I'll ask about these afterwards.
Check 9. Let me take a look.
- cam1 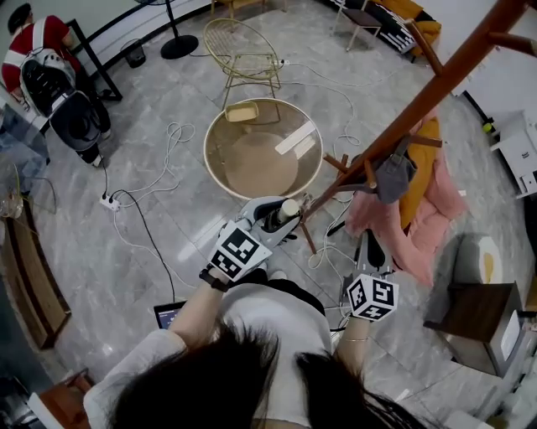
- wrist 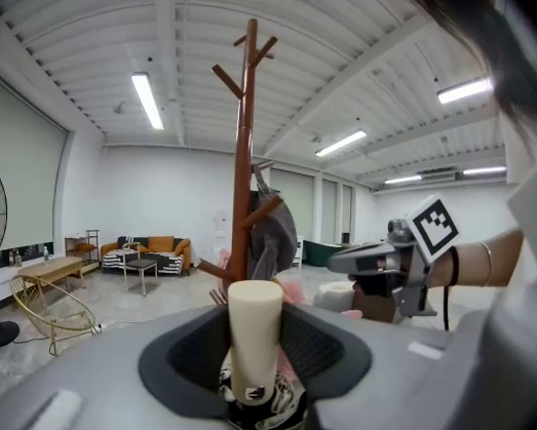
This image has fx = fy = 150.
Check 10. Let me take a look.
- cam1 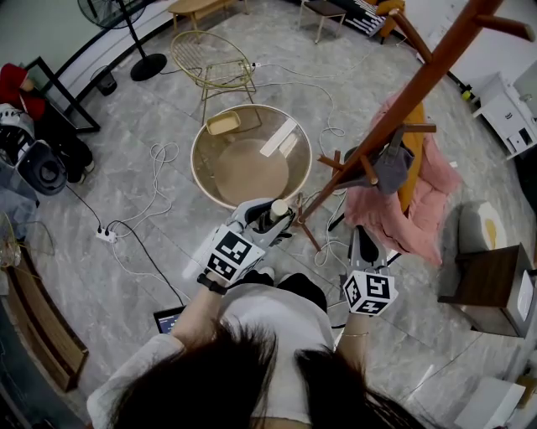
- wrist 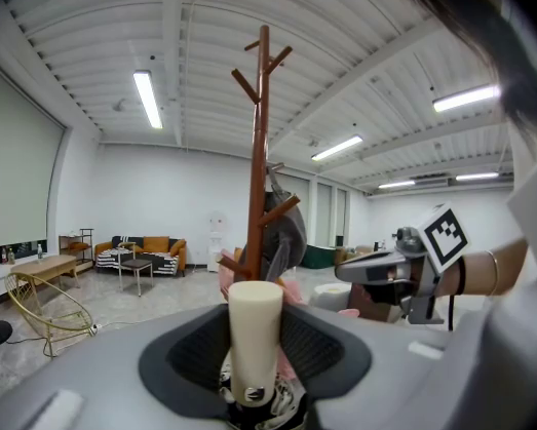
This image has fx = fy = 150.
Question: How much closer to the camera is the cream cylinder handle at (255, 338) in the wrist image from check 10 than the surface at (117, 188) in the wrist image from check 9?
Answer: 7.5 ft

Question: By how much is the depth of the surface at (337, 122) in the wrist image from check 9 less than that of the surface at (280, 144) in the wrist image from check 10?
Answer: 1.8 ft

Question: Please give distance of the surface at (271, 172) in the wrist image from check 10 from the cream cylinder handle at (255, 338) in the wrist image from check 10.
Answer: 1.0 ft

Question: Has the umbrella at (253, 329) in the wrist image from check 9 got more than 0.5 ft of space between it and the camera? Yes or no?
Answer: No

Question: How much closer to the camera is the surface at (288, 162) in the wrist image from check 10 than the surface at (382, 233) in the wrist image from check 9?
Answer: 2.8 ft

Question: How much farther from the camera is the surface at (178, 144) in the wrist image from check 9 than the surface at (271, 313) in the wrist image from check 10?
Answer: 9.0 ft

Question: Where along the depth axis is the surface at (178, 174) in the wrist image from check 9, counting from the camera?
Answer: 9.6 ft

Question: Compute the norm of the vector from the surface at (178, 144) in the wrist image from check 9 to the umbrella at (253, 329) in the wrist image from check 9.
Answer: 12.2 ft

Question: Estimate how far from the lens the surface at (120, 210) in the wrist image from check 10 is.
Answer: 7.6 ft

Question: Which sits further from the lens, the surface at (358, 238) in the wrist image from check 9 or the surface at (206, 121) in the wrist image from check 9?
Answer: The surface at (358, 238) in the wrist image from check 9

